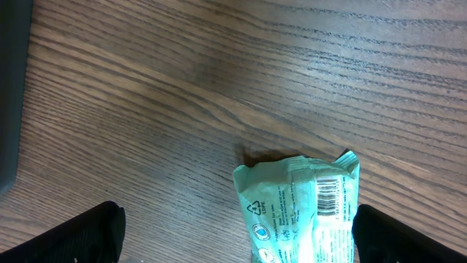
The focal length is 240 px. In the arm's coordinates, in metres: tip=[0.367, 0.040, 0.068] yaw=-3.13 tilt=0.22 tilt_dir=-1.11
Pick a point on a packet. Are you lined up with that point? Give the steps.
Packet: pixel (297, 191)
Where the gripper would land: (243, 152)
Gap right in the image ≈ 0.036 m
Gap up in the image ≈ -0.018 m
Image right, in the arm's axes = (cos(yaw), sin(yaw)) = (cos(-3.13), sin(-3.13)) = (-1.000, -0.012)
Image up, in the arm's axes = (-sin(yaw), cos(yaw)) = (0.012, -1.000)
Move = gap right * image right + gap up * image up = 0.036 * (-1.000, -0.012) + (-0.018) * (0.012, -1.000) = (-0.036, 0.018) m
Goal = tip + move = (0.367, 0.040) + (-0.036, 0.018) = (0.331, 0.058) m
Distance to move = sqrt((-0.036)^2 + 0.018^2) = 0.040 m
Lined up (within 0.02 m)? 0.040 >= 0.02, so no
